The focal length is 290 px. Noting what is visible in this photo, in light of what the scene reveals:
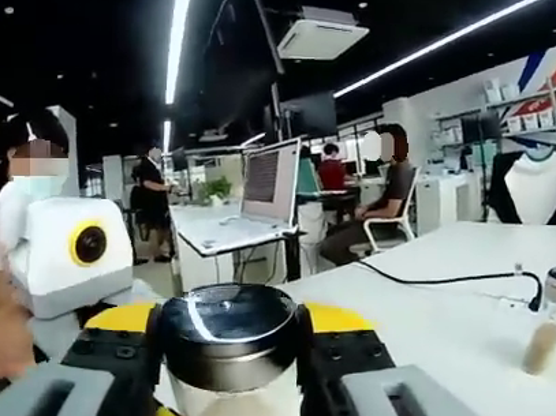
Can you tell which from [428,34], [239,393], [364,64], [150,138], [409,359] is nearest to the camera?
[239,393]

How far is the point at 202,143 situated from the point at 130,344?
249.43 inches

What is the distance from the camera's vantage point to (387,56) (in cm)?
408.3

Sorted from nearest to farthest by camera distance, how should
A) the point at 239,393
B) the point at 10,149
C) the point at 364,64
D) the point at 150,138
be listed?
the point at 239,393 < the point at 10,149 < the point at 364,64 < the point at 150,138

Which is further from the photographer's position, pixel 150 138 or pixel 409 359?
pixel 150 138

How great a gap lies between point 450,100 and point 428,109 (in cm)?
61.2

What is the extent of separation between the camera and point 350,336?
84 mm

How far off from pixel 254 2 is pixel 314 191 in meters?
1.52

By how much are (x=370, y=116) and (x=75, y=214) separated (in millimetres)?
6840

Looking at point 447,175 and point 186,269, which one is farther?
point 447,175

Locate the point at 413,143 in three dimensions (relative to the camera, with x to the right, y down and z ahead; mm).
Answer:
(3030, -1307, 5749)

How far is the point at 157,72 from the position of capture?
3.84m

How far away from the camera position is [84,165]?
16.312 ft

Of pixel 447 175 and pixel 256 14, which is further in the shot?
pixel 447 175

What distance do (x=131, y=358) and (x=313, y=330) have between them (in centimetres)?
5.7

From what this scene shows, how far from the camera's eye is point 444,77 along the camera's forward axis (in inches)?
189.16

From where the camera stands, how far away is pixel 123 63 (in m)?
3.28

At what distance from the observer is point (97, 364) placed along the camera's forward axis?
5.7 cm

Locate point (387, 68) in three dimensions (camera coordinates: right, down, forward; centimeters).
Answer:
(188.1, -218.3, 408.2)

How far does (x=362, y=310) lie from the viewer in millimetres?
516

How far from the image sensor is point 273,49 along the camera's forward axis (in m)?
0.59

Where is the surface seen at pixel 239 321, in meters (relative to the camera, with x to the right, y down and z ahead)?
(-0.013, 0.043, 0.103)

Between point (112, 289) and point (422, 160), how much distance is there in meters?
6.45
